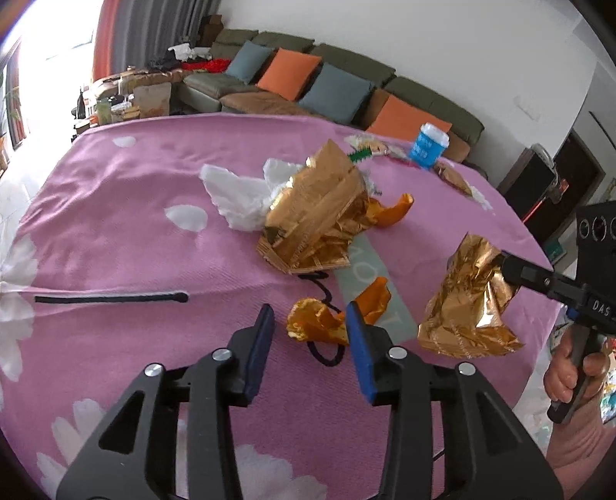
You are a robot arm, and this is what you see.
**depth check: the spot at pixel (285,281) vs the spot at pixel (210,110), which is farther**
The spot at pixel (210,110).

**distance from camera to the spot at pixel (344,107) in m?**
1.31 meters.

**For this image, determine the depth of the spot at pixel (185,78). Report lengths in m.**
1.48 meters.

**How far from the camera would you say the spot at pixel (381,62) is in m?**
1.31 meters.

